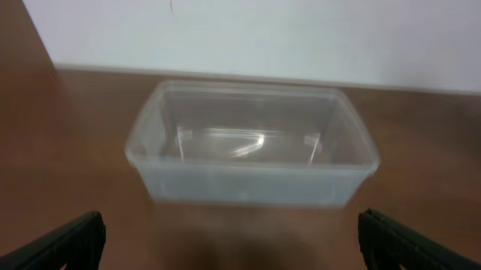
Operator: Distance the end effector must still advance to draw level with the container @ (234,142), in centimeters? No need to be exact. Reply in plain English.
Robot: The forward distance from the fingertips along the gripper's axis to the container @ (234,142) is 34 centimeters.
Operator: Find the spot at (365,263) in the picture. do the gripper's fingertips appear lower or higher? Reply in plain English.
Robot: In the picture, the gripper's fingertips appear higher than the spot at (365,263).
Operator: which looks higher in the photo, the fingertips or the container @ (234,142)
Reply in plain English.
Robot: The container @ (234,142) is higher in the photo.
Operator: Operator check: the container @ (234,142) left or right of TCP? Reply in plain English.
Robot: The container @ (234,142) is positioned to the gripper's left.
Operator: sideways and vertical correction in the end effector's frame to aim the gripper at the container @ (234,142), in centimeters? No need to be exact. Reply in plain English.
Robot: Aligning the claw with the container @ (234,142) in gripper coordinates takes 1 centimeter to the left and 14 centimeters down.
